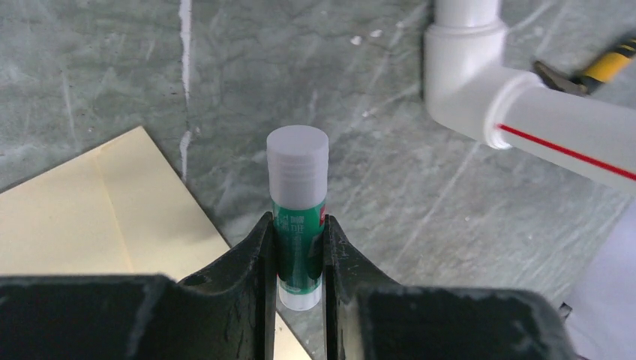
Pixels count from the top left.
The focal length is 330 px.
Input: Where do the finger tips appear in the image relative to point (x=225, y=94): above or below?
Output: below
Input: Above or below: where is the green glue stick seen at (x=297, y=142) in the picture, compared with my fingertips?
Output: above
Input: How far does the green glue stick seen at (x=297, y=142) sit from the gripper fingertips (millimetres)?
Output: 58 mm
